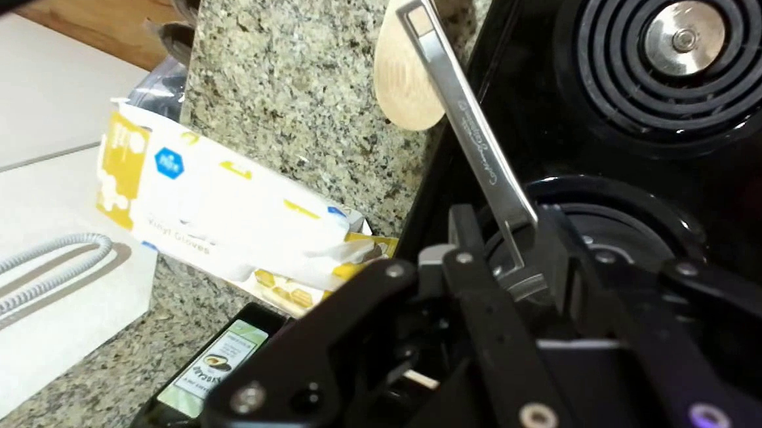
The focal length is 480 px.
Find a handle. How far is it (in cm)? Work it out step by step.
Pixel: (511, 207)
Endpoints: (413, 0), (519, 226)
Span in the image = sqrt((519 - 413)^2 + (226 - 0)^2) = 250 px
Real span: about 15.9 cm
Distance from the camera = focal length * real span / span in the image = 480 * 15.9 / 250 = 30.5 cm
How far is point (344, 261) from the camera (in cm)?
48.1
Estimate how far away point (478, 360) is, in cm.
8.4
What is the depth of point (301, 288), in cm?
49.9
